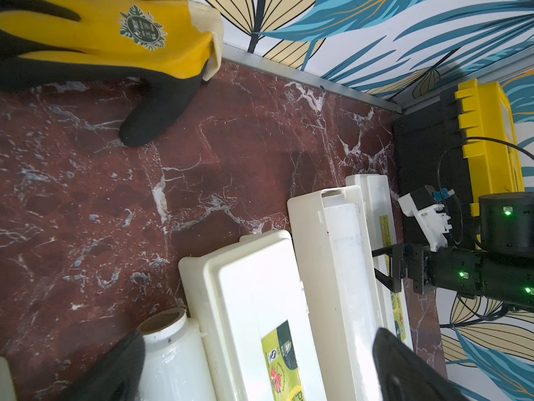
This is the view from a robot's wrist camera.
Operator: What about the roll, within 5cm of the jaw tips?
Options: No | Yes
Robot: No
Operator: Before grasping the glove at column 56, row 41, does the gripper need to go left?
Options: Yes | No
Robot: Yes
